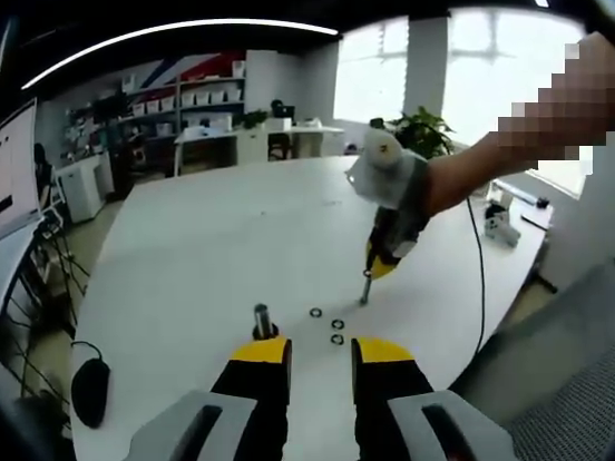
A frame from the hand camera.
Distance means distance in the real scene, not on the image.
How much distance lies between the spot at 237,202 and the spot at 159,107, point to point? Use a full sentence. Measured point to point, the spot at 237,202 and the spot at 159,107 are 491 centimetres apart.
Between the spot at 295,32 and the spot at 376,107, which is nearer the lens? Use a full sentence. Of the spot at 376,107 and the spot at 295,32, the lower depth value goes to the spot at 376,107.
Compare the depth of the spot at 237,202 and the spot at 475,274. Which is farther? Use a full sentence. Of the spot at 237,202 and the spot at 475,274, the one farther from the camera is the spot at 237,202.
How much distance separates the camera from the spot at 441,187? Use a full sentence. The spot at 441,187 has a depth from the camera of 22 centimetres.
